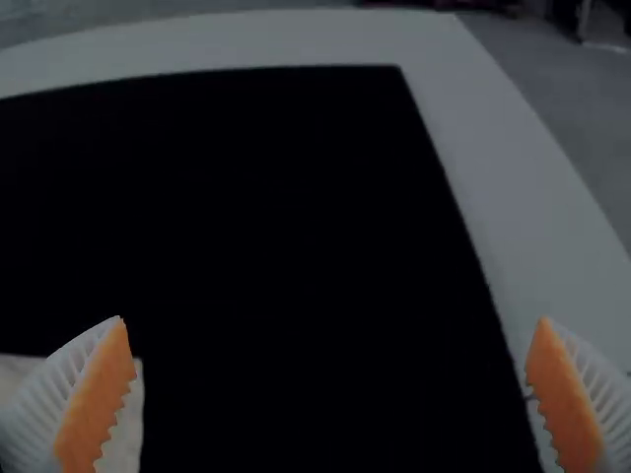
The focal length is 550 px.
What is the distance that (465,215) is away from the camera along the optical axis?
54.0 cm

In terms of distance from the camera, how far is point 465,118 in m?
0.68

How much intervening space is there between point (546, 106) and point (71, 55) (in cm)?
218.1

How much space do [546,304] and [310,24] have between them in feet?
2.18

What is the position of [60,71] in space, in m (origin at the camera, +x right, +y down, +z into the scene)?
(-0.440, -0.295, 0.770)

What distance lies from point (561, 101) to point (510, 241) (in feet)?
7.42

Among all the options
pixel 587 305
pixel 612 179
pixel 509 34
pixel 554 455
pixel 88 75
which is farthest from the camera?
pixel 509 34

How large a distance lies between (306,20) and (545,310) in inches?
27.37

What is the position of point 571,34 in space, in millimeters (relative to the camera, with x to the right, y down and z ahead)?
(1707, -1455, 3097)

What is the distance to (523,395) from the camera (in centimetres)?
38.1

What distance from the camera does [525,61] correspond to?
8.754 feet

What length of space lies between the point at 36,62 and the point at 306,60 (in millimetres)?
501

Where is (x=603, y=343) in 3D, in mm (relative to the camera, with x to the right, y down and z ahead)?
(255, 88, 425)

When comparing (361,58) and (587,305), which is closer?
(587,305)

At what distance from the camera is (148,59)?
0.79 m

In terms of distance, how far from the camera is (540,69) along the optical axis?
2.63 metres

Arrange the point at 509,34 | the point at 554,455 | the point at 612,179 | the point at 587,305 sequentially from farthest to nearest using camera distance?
the point at 509,34 → the point at 612,179 → the point at 587,305 → the point at 554,455

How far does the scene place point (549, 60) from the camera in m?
2.73

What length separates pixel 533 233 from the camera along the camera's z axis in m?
0.52

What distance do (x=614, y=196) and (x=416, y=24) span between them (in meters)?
1.41

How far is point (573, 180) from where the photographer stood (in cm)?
59.4

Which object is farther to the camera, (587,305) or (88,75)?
(88,75)

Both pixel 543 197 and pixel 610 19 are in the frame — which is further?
pixel 610 19
